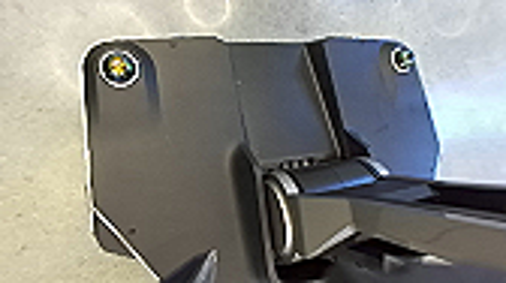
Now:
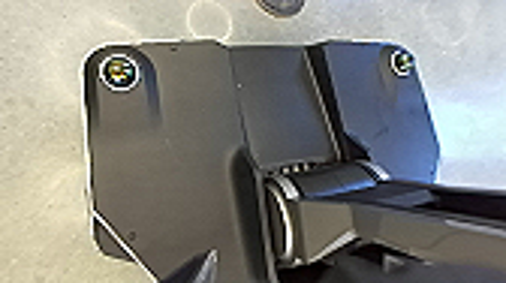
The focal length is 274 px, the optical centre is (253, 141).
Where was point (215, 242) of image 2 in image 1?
[215, 240]
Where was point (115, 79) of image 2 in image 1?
[115, 76]
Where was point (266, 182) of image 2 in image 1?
[266, 178]
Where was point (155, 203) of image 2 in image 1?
[155, 200]
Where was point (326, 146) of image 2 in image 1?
[326, 143]
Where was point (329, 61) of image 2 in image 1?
[329, 58]
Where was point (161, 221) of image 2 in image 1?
[161, 217]
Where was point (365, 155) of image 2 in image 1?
[366, 151]
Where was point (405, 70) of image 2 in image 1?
[405, 67]
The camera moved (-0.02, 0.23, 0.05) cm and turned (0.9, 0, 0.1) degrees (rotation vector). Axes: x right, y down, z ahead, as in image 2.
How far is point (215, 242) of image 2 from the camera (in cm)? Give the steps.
Match in image 1: (215, 240)
Lens distortion: small
Corrected for the turn = (215, 240) rotated by (-0.9, 0, -0.1) degrees = (215, 245)
Shift in y = 245 − 242 = 3 px, too small to triangulate
Estimated depth ≈ 39.3 cm
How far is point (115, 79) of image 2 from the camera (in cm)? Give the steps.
Match in image 1: (115, 76)
Lens distortion: small
Corrected for the turn = (115, 76) rotated by (-0.9, 0, -0.1) degrees = (115, 81)
Shift in y = 81 − 79 = 2 px, too small to triangulate
Estimated depth ≈ 39.5 cm
